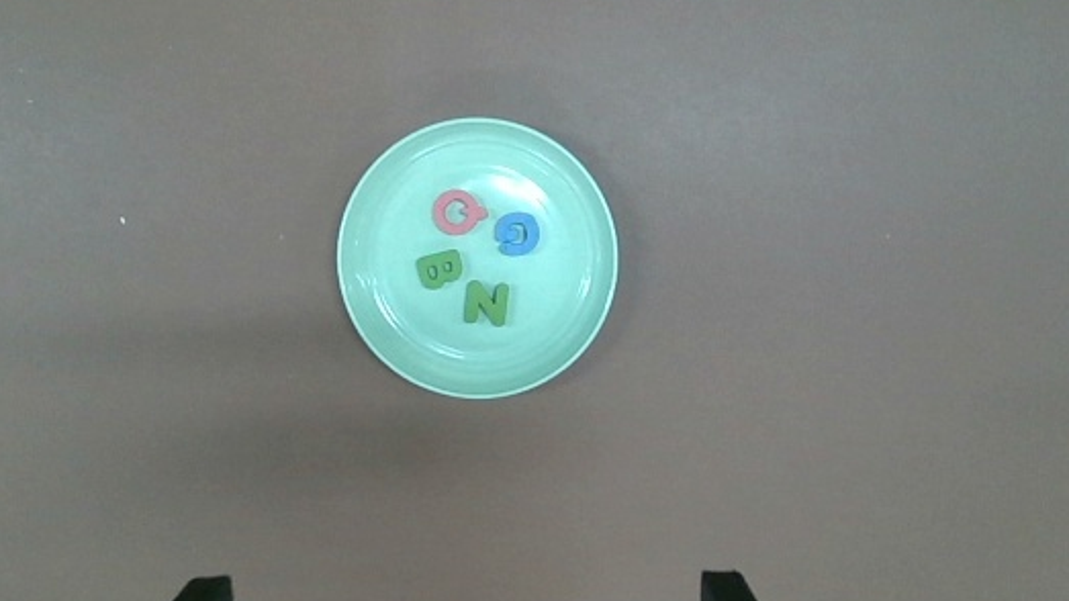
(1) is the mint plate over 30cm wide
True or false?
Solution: false
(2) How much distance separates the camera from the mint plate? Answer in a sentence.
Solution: It's roughly 57.1cm from the lens.
